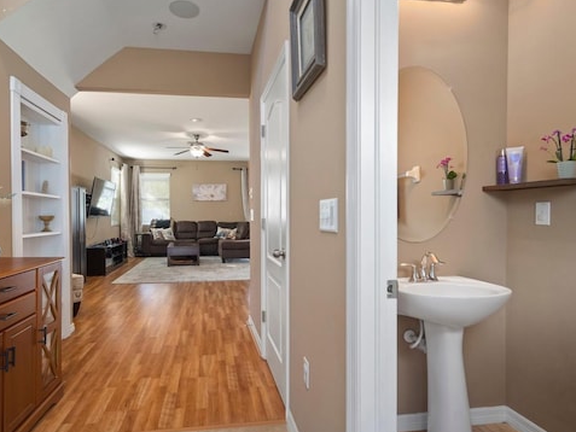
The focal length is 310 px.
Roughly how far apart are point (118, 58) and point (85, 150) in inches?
139

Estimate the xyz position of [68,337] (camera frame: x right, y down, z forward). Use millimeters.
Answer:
(-2051, 1126, 2712)

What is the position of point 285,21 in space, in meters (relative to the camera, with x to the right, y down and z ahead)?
(-0.02, -1.10, 1.71)

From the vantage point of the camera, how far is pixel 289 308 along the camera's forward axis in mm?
1704

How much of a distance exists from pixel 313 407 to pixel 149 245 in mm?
7305

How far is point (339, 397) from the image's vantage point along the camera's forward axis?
1.07 metres

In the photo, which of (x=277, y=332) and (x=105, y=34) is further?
(x=105, y=34)

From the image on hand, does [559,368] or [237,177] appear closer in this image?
[559,368]

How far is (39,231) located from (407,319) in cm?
313

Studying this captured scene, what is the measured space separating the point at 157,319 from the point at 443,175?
3.06 meters

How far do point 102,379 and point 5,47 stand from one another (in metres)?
2.40

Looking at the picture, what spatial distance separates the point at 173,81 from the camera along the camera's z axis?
119 inches

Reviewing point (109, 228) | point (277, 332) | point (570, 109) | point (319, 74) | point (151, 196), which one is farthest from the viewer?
point (151, 196)

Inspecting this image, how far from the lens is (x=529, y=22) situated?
5.57ft

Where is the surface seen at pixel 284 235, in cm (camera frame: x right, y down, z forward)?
(-3, 11, 183)

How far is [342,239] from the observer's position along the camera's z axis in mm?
1028

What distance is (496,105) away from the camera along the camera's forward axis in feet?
5.93

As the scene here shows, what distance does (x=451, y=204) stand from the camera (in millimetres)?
1789

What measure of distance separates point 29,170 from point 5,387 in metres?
2.05

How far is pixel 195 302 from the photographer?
3.94 m

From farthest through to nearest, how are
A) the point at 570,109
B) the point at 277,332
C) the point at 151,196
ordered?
the point at 151,196, the point at 277,332, the point at 570,109

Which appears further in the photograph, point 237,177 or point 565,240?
point 237,177

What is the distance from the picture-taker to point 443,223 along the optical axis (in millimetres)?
1771
